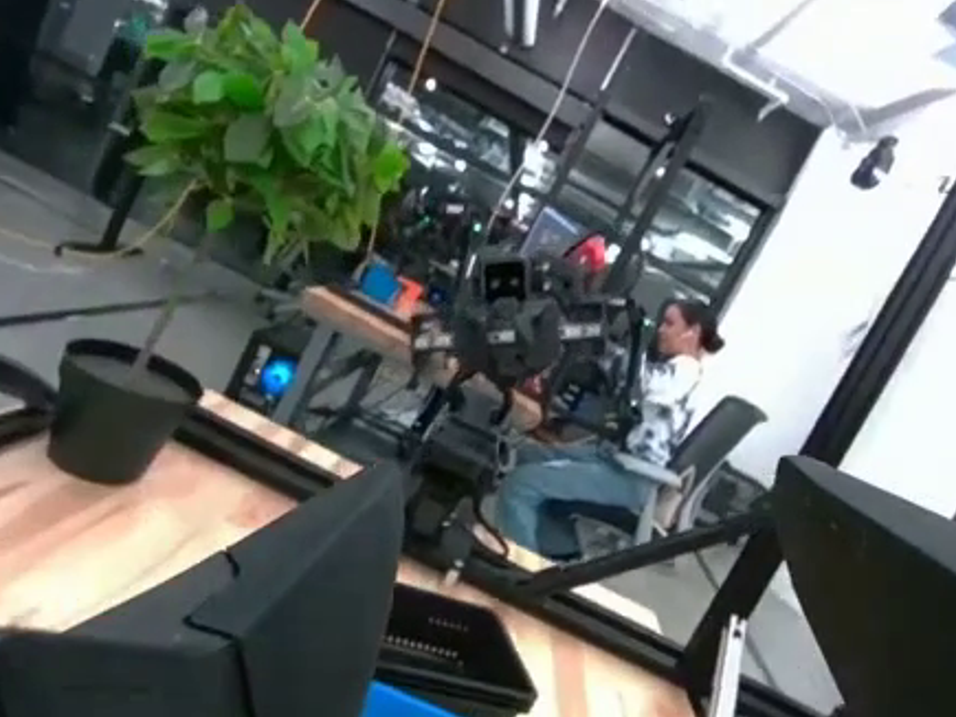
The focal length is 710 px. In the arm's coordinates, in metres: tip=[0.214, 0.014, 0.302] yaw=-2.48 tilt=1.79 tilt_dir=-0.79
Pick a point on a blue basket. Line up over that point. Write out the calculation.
Blue basket: at (407, 715)
Going straight down, the gripper lands: below the picture
Gap right in the picture ~ 0.035 m
Gap up in the picture ~ 0.311 m
Picture right, in the arm's axes = (cos(yaw), sin(yaw)) = (cos(-2.48), sin(-2.48)) = (-0.789, -0.614)
Picture up, in the arm's axes = (-sin(yaw), cos(yaw)) = (0.614, -0.789)
Move = gap right * picture right + gap up * picture up = 0.035 * (-0.789, -0.614) + 0.311 * (0.614, -0.789) = (0.163, -0.267) m
Goal = tip + move = (0.214, 0.014) + (0.163, -0.267) = (0.377, -0.253) m
Length of the move = sqrt(0.163**2 + (-0.267)**2) = 0.313 m
Already lined up (within 0.02 m)? 0.313 >= 0.02, so no
